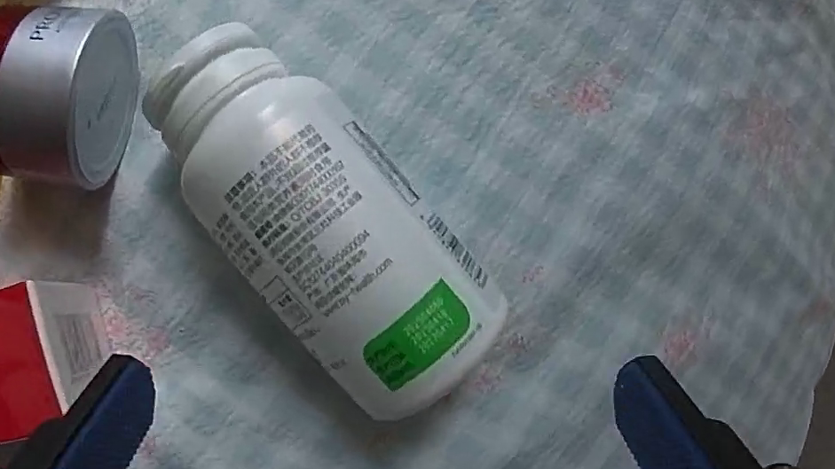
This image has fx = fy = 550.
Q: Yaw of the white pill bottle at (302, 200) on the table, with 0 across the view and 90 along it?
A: 49 degrees
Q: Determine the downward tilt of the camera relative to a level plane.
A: 79 degrees
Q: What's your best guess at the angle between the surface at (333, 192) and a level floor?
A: 12 degrees
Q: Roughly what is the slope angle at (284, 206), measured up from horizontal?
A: 11 degrees
